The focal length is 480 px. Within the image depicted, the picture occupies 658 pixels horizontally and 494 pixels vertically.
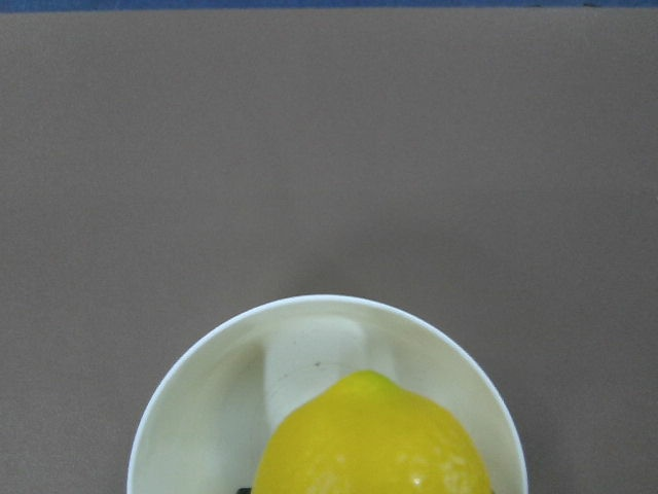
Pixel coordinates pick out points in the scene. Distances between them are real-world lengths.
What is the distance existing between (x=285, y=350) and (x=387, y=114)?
0.102 meters

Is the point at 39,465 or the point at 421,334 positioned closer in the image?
the point at 421,334

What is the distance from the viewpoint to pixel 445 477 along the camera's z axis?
0.147m

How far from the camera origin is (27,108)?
193 mm

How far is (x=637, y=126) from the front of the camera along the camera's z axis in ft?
0.640

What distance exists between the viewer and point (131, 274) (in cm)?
19.1

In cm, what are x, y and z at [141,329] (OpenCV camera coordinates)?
(-7.5, 3.2, 19.1)

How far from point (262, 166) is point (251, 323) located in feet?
0.231

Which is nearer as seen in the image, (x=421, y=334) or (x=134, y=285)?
(x=421, y=334)

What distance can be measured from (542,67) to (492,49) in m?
0.021

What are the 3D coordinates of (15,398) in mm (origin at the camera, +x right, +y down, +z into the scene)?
(-125, 59, 189)

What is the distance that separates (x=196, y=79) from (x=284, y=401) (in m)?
0.133

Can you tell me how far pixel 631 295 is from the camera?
0.192 metres

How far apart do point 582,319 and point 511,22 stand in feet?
0.409

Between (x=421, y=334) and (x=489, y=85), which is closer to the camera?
(x=421, y=334)

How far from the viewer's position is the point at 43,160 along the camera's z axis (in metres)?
0.192

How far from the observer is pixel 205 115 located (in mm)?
194

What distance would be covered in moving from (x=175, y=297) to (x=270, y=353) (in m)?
0.046

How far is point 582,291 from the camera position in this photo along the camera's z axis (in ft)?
0.630

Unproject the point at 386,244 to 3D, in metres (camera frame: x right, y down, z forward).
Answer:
(0.023, -0.002, 0.192)

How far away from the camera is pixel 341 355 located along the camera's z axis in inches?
7.27
